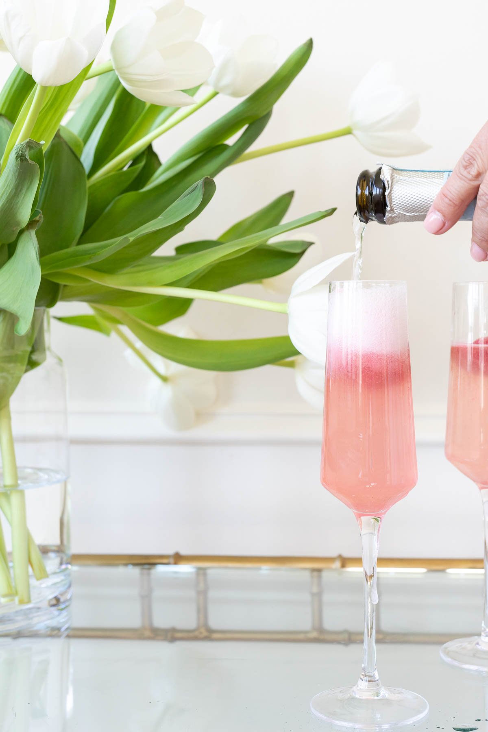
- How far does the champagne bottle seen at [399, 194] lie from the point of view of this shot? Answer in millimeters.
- 637 mm
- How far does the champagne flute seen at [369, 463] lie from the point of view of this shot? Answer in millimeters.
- 594 mm
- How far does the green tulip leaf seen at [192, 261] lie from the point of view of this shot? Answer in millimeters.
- 669 mm
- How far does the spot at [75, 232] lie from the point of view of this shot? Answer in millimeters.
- 700 mm
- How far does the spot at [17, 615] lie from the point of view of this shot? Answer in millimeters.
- 713 mm
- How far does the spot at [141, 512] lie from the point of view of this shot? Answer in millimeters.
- 912 mm
